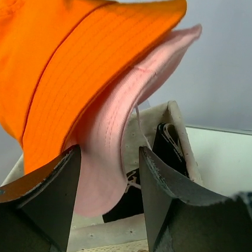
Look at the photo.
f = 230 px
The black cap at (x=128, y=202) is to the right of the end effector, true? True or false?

true

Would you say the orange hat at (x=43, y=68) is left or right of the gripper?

left

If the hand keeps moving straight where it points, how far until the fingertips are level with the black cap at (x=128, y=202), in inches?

1.9 inches

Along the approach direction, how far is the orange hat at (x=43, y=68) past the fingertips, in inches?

1.7 inches

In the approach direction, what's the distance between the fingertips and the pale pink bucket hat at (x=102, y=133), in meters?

0.006 meters

